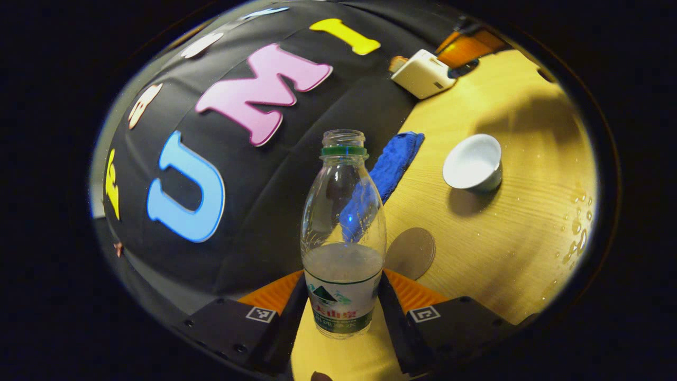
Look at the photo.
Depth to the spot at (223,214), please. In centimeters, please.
39.5

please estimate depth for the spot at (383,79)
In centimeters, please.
44.6

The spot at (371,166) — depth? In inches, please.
20.2

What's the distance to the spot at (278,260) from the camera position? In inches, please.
19.7

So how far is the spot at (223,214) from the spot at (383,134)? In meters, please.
0.554

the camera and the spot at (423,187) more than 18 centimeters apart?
yep

